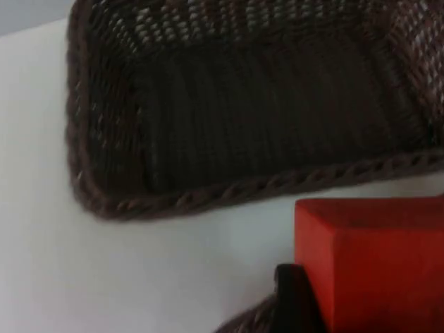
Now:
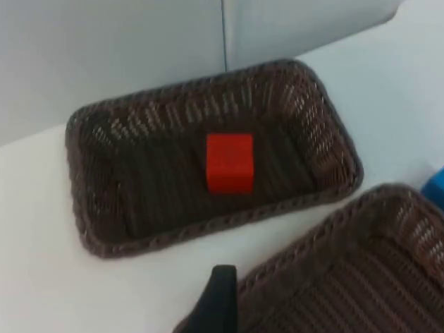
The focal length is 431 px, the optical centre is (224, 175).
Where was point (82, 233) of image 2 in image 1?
[76, 174]
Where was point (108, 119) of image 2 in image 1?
[133, 6]
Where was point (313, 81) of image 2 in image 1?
out of view
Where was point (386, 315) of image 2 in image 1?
out of view
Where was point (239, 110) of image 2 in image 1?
[323, 14]
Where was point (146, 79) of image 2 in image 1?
out of view
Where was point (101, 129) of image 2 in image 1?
[121, 22]
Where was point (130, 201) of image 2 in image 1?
[154, 133]
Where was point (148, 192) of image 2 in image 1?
[180, 123]
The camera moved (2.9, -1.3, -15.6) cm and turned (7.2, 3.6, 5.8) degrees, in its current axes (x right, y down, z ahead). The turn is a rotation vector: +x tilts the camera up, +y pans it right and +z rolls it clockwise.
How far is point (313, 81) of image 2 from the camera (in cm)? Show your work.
Same point in image 1: out of view, so can't triangulate
Depth: about 50.5 cm
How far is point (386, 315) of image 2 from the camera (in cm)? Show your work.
Same point in image 1: out of view, so can't triangulate
Depth: about 43.0 cm
